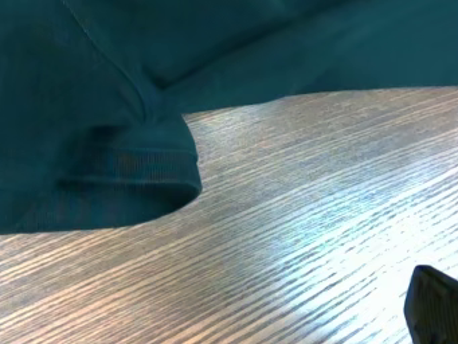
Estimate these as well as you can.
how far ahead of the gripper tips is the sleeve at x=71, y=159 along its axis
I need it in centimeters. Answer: 10.2 centimeters.
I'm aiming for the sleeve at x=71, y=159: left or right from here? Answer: Left.
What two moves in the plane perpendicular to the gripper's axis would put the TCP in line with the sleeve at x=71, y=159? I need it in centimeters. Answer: Left: 5.8 centimeters, then down: 2.6 centimeters.
